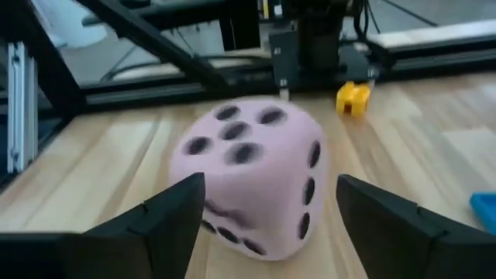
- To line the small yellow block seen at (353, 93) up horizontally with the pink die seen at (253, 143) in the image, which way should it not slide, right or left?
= right
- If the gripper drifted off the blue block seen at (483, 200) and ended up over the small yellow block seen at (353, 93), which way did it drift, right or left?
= left
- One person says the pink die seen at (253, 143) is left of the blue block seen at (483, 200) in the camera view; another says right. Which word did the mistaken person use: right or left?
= right
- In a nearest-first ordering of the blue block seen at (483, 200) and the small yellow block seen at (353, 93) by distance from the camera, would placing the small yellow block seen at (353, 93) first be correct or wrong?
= wrong
